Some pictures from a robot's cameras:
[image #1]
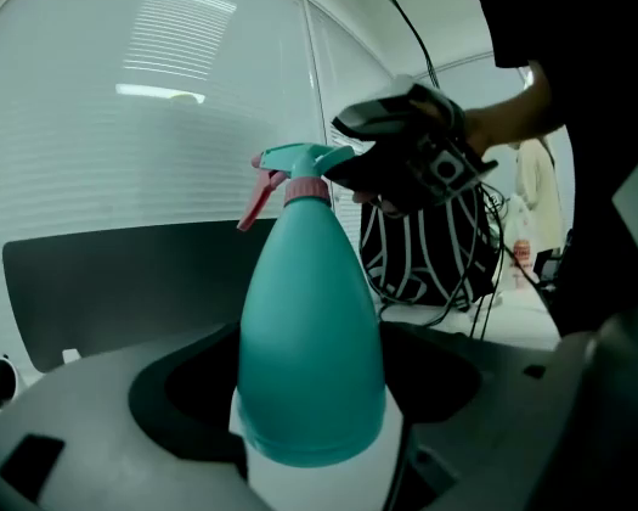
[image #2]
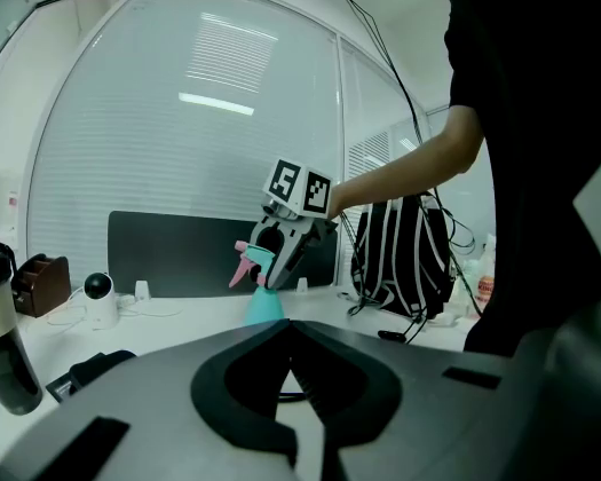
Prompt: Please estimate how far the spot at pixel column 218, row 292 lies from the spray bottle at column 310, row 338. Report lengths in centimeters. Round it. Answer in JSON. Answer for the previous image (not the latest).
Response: {"result_cm": 36}

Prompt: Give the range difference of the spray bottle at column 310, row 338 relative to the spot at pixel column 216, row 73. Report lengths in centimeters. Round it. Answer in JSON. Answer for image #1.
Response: {"result_cm": -25}

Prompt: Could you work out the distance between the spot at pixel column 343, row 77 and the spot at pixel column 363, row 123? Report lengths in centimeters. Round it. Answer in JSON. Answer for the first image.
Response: {"result_cm": 103}

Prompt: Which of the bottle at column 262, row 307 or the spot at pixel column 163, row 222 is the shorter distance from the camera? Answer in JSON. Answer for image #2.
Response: {"result": "bottle at column 262, row 307"}

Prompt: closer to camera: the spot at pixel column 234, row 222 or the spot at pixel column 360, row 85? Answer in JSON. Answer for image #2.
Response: {"result": "spot at pixel column 234, row 222"}

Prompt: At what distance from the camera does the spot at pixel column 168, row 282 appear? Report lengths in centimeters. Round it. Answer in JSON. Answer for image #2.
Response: {"result_cm": 43}

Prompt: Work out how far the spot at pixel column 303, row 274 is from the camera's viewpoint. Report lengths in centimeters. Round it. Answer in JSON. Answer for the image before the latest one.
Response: {"result_cm": 7}

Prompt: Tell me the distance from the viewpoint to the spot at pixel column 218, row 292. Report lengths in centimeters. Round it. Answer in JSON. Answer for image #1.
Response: {"result_cm": 35}

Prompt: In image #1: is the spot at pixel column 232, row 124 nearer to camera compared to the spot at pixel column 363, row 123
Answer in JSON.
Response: {"result": false}

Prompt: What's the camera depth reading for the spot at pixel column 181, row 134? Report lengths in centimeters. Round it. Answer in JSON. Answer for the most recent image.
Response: {"result_cm": 44}

